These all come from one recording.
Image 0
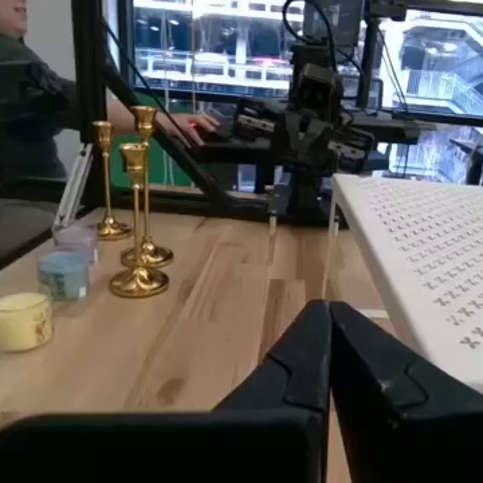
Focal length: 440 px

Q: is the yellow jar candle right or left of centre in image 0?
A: left
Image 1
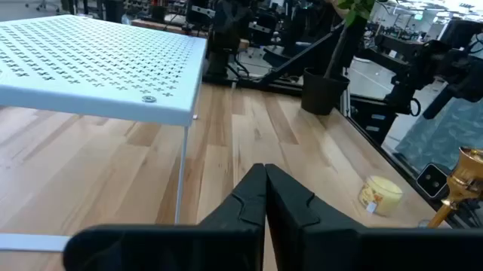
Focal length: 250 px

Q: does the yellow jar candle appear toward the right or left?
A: right
